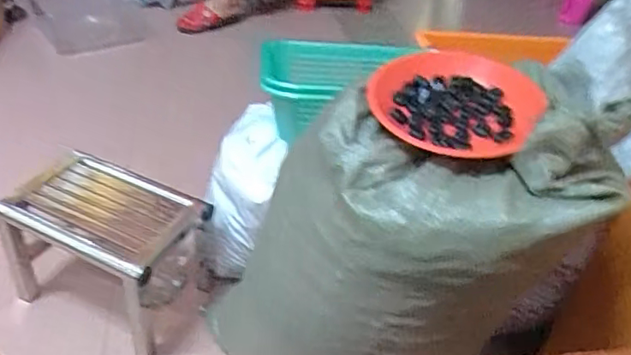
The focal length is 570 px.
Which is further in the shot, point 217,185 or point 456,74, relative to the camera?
point 217,185

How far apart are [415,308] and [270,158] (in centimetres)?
45.7

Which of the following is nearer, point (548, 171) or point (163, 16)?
point (548, 171)

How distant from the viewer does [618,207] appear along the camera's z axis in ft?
1.69

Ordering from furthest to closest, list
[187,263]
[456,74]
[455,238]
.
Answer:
[187,263] > [456,74] > [455,238]

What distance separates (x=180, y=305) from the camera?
1015 millimetres

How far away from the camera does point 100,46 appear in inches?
69.18

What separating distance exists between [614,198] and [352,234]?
0.25 meters

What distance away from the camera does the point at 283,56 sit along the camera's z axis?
1100 millimetres

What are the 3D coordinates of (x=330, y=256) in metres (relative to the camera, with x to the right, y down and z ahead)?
(0.017, 0.087, 0.620)

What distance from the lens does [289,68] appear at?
3.652 ft

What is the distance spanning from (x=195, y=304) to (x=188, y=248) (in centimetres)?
12.3

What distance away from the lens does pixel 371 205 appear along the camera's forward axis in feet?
1.86

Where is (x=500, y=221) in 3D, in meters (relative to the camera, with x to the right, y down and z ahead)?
(0.170, 0.041, 0.524)

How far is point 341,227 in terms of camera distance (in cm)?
59.9

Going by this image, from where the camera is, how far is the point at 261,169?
0.98 metres

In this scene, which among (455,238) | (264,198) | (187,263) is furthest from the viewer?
(187,263)

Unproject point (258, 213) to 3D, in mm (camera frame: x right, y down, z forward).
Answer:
(-92, 59, 916)

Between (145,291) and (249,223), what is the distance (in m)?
0.23

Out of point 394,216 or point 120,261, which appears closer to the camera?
point 394,216

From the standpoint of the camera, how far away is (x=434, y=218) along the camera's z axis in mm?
542

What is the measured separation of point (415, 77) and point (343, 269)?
0.24m

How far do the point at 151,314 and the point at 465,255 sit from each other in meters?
0.66
